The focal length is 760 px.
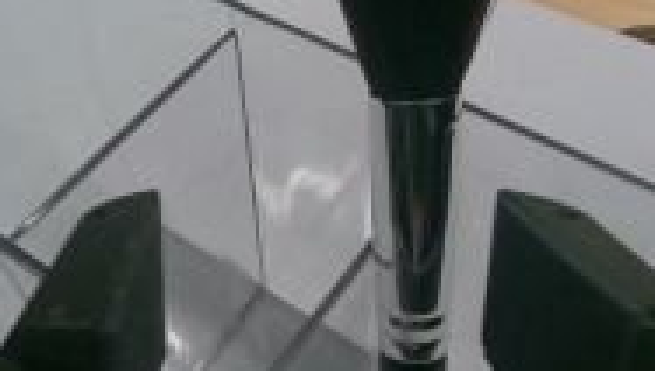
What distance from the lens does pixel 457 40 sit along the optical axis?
10.6 cm

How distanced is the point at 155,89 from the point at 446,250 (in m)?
0.09

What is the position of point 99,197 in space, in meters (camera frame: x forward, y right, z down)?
(0.127, -0.039, 0.002)

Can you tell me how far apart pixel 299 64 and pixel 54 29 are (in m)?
0.06

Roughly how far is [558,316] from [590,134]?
0.594ft

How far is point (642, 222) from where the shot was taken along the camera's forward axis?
0.378 ft

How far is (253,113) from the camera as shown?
15.8cm

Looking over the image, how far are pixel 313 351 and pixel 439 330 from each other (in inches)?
0.84

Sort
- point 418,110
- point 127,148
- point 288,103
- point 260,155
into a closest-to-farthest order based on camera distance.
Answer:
point 418,110 → point 127,148 → point 288,103 → point 260,155

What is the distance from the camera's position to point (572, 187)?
0.382ft

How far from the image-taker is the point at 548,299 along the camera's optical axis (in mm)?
87

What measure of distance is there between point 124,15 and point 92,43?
0.044 ft

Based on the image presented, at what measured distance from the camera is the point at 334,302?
0.13m

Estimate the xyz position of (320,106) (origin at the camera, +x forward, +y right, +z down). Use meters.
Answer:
(0.144, -0.002, -0.015)

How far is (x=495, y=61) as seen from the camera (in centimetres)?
27.6

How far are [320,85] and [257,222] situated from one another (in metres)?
0.06

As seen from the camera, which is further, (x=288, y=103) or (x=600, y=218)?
(x=288, y=103)

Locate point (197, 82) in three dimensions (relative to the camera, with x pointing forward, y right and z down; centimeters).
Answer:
(13.8, -2.4, -1.9)

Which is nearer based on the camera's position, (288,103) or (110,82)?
(288,103)

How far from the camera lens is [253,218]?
0.616 ft

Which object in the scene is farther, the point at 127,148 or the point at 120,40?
the point at 120,40

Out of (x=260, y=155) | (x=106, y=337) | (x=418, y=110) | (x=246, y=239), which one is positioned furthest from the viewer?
(x=246, y=239)

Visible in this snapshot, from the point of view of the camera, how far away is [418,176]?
0.331ft
